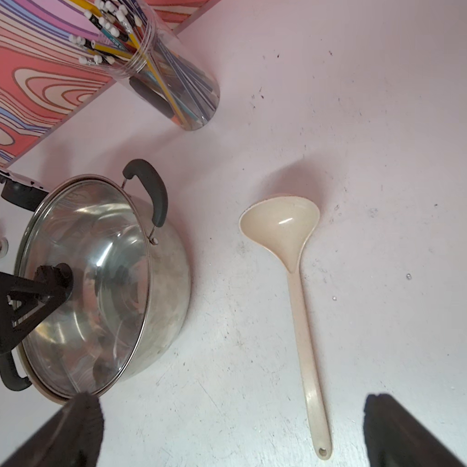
The sideways correction needed to align the end effector with the spoon at (278, 222) is five centimetres to the right.
The lateral shift required before the jaws line up with the slim handle at (318, 425) is nine centimetres to the right.
According to the wrist camera, the slim handle at (318, 425) sits relative to the claw's center line at twenty-four centimetres down.
The along-axis distance from the fingertips to the spoon at (278, 222) works out to twenty-eight centimetres.
